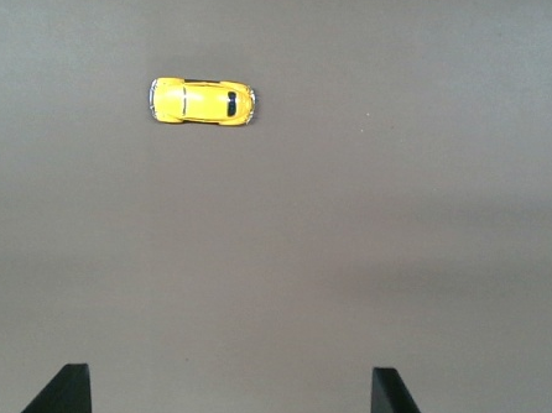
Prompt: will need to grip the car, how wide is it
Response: Roughly 4.4 centimeters

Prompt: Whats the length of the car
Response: Roughly 11.4 centimeters

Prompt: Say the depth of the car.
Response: Roughly 49.9 centimeters

